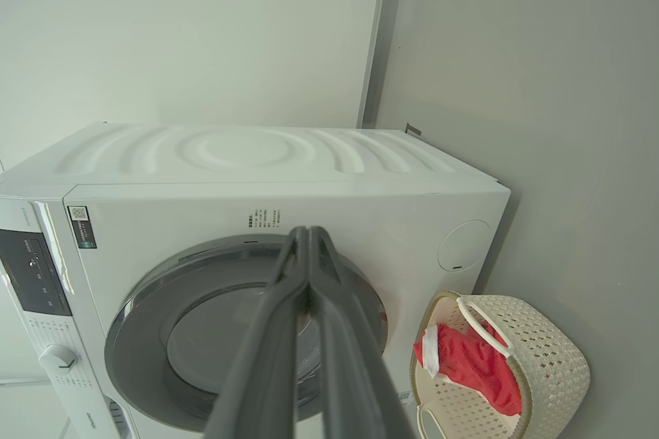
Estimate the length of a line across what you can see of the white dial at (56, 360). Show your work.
Physical span ≈ 5.4 cm
Edges: (46, 371), (69, 348)
Span in pixels = sqrt((69 - 46)^2 + (371 - 348)^2) = 33 px
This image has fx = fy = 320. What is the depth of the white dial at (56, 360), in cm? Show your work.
Distance from the camera = focal length * physical span / span in pixels = 320 * 5.4 / 33 = 52.4 cm
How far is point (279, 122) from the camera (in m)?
0.987
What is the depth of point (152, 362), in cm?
53.1
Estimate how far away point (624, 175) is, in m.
0.391
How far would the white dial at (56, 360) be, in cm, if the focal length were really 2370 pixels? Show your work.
Distance from the camera = focal length * physical span / span in pixels = 2370 * 5.4 / 33 = 387.8 cm
